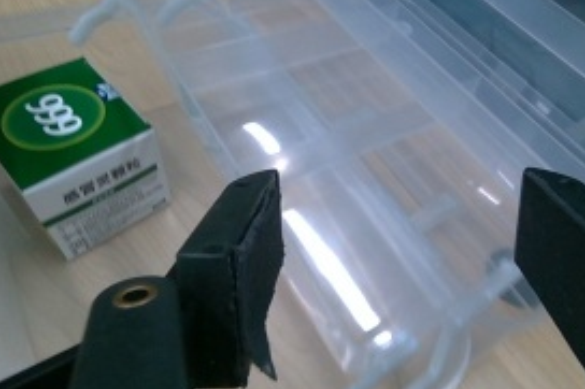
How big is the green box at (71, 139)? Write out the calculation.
Actual size ≈ 11.1 cm
Edge pixels: (26, 76), (130, 223)
Apparent size = √((130 - 26)² + (223 - 76)²) = 180 px
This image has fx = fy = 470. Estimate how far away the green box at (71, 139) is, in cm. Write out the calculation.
Depth = focal length · actual size / apparent size = 470 · 11.1 / 180 = 29.0 cm
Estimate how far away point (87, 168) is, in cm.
26.2
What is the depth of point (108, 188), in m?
0.28
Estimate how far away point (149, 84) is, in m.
0.41
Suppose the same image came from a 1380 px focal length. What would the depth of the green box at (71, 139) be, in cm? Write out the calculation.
Depth = focal length · actual size / apparent size = 1380 · 11.1 / 180 = 85.1 cm
